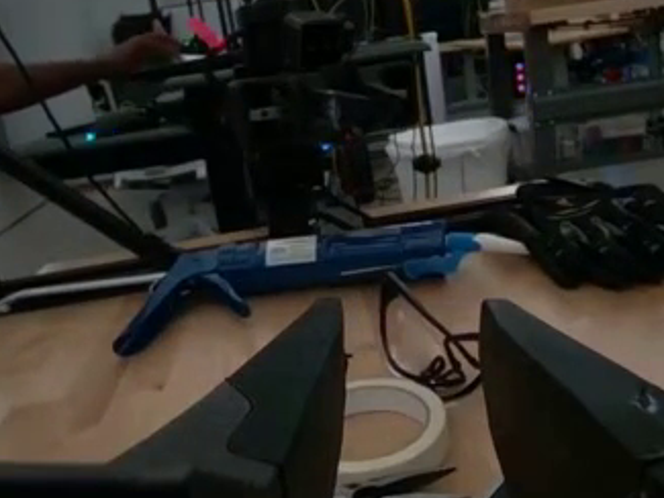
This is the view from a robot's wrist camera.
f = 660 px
Distance from the surface at (613, 299) to the surface at (432, 268)? Tell me briefly.
=> Estimated: 168 mm.
Distance from the surface at (201, 350) to the surface at (456, 139)? Tell me briefly.
=> Estimated: 1839 mm.
Distance from the surface at (213, 439) to the surface at (530, 323)? Tell me briefly.
=> Estimated: 51 mm.
between the surface at (456, 139) and the surface at (201, 350) which is further from camera
Answer in a sentence.
=> The surface at (456, 139) lies farther out.
Does the camera see the surface at (530, 323) at a greater distance than the surface at (213, 439)?
=> yes
Okay, the surface at (613, 299) versus the surface at (432, 268): which one's closer to the camera? Answer in a sentence.
=> It's the surface at (613, 299).
How far into the scene is the surface at (311, 64), counting from the camera? Tell me briefly.
=> About 616 mm.
